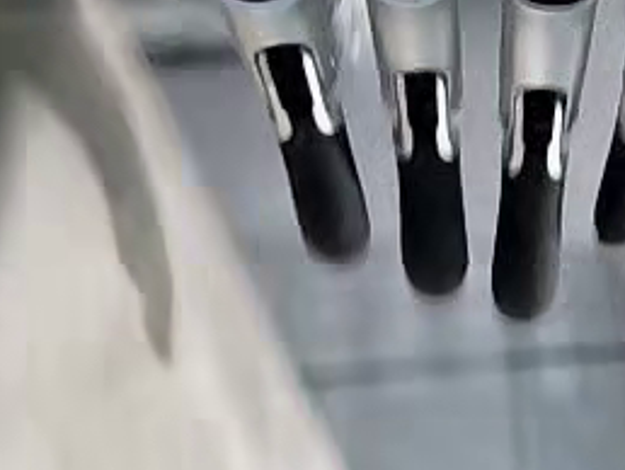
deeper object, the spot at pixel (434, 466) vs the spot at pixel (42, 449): spot at pixel (434, 466)
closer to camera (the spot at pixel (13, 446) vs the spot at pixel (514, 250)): spot at pixel (13, 446)
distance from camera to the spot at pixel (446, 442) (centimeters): 51
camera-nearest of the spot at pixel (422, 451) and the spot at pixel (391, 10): spot at pixel (391, 10)
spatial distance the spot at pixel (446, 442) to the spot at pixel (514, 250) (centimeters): 39
